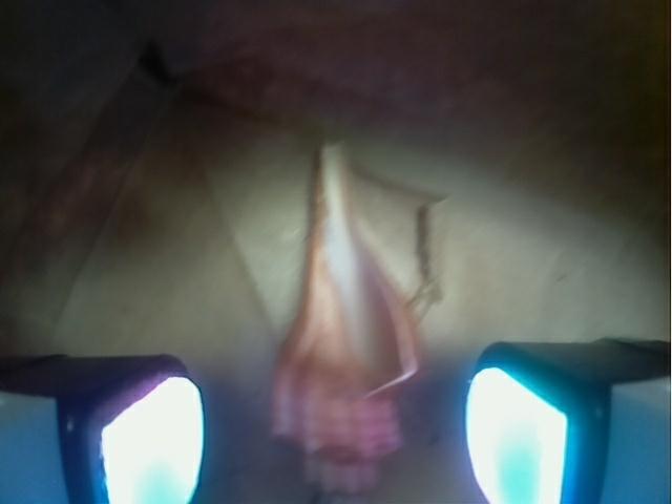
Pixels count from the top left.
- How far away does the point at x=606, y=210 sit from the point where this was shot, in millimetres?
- 99 millimetres.
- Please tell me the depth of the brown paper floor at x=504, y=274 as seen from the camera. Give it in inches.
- 3.9 inches.
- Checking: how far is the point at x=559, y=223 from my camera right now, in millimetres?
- 100 millimetres.
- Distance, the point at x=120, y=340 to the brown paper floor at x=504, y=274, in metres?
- 0.115 metres.
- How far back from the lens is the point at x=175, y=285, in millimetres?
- 103 millimetres.
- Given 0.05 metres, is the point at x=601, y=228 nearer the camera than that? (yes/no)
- No.
